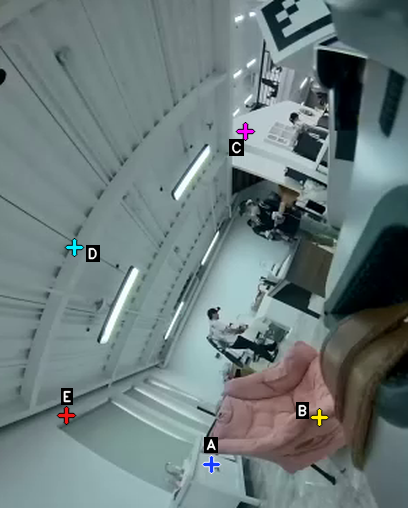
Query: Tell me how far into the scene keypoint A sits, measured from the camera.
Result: around 4.7 ft
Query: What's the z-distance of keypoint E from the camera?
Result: around 6.3 ft
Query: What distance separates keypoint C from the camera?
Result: around 14.9 ft
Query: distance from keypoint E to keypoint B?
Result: around 10.2 ft
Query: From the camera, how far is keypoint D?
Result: around 6.8 ft
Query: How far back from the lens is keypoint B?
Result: around 1.9 ft
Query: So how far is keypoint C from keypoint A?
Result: around 19.6 ft
